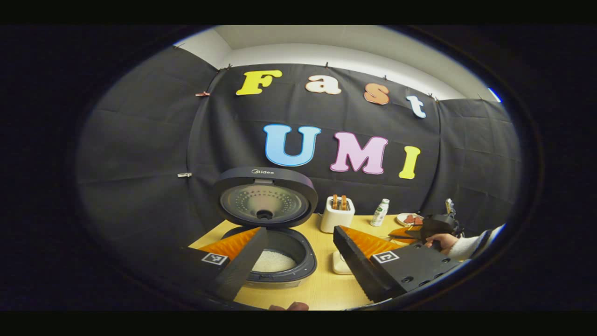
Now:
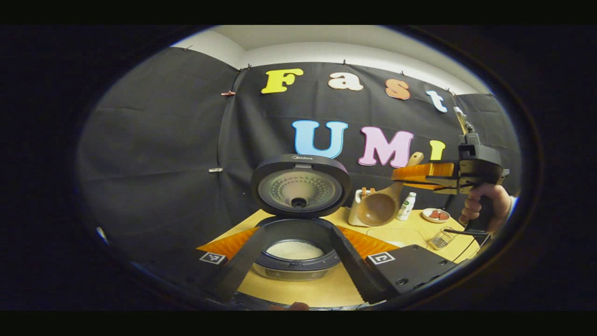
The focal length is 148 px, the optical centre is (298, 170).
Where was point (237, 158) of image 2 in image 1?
[206, 163]
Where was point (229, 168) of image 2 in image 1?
[198, 173]
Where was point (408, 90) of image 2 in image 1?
[387, 95]
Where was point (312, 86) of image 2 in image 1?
[289, 89]
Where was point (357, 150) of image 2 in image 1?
[329, 156]
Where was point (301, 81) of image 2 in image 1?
[278, 83]
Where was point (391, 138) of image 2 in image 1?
[365, 144]
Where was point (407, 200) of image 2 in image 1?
[380, 207]
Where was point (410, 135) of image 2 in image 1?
[385, 141]
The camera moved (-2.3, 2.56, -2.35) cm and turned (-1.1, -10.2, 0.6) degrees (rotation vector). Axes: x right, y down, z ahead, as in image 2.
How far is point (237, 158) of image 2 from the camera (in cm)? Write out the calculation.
Match in image 1: (206, 163)
Lens distortion: too large to triangulate
Depth by eye: about 99.2 cm
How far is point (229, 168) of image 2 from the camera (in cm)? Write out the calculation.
Match in image 1: (198, 173)
Lens distortion: too large to triangulate
Depth by eye: about 100.5 cm
